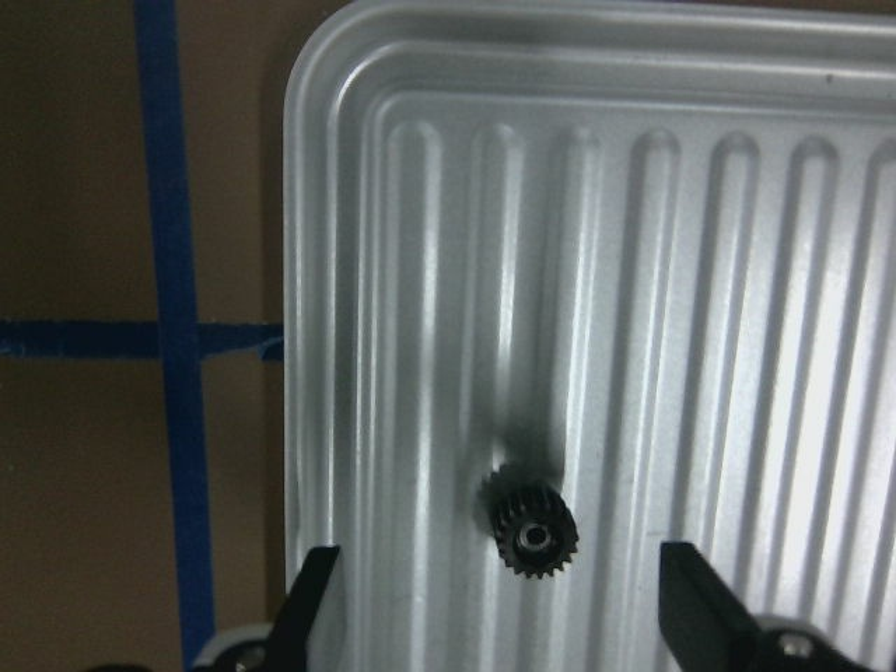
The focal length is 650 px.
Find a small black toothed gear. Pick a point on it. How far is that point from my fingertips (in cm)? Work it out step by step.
Where the fingertips would meet: at (500, 575), depth: about 16.0 cm
Small black toothed gear: at (534, 525), depth: about 16.8 cm
Forward = object depth - fingertip depth = 16.8 - 16.0 = 0.8 cm
Right of the fingertips: about 0.9 cm
Down from the fingertips: about -1.0 cm
Total distance = sqrt(forward^2 + right^2 + down^2) = sqrt(0.8^2 + 0.9^2 + (-1.0)^2) = 1.6 cm
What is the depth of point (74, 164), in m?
0.16
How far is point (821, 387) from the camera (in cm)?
17.5
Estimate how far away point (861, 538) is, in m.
0.18
